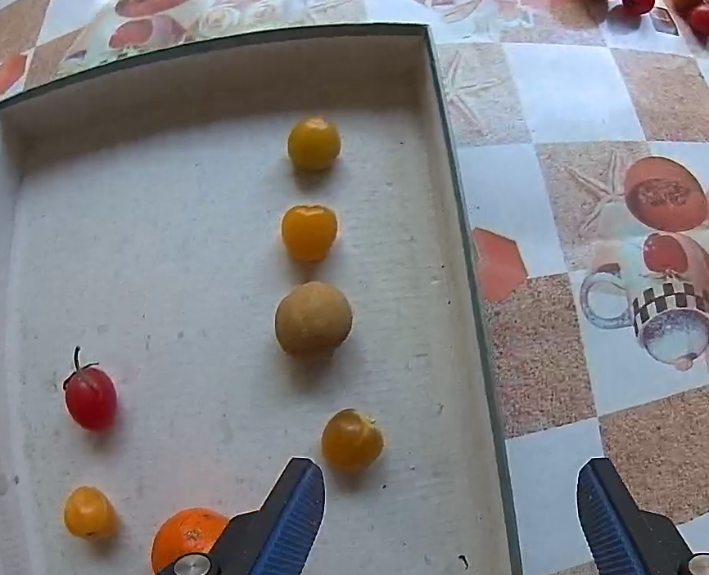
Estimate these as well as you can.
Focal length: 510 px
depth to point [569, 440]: 18.7 cm
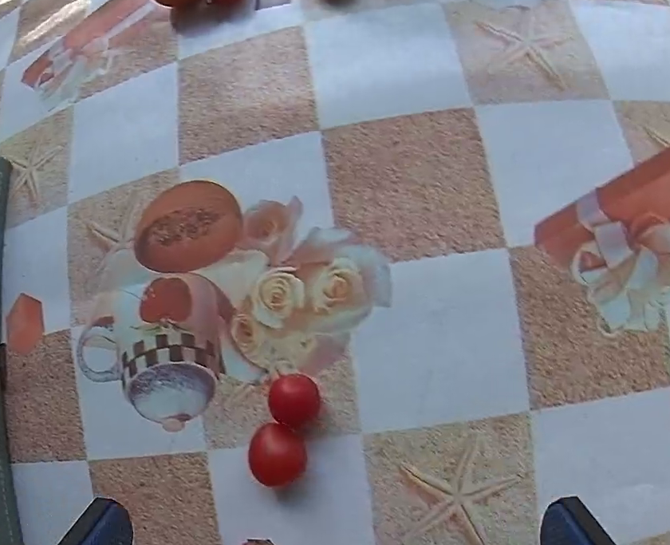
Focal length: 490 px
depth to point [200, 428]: 19.1 cm
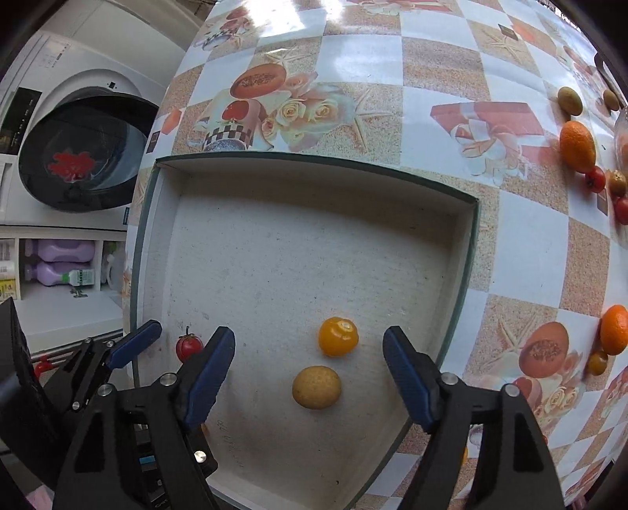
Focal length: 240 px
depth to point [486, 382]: 11.1 cm
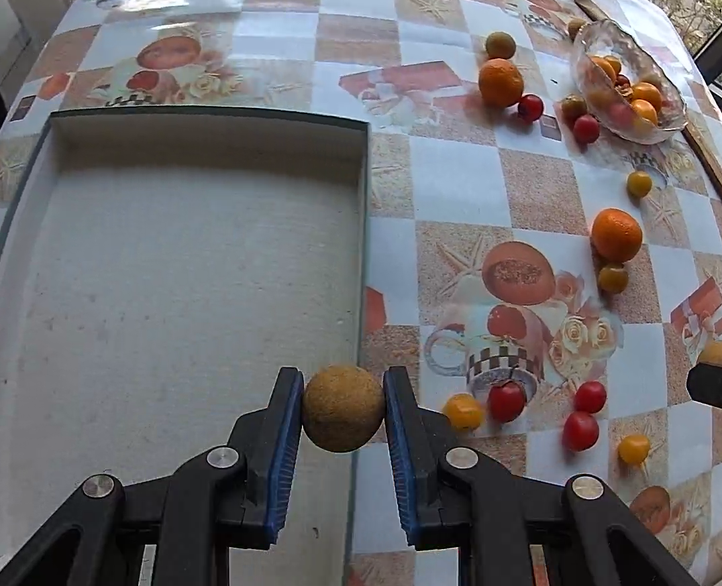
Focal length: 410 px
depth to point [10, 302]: 18.3 cm
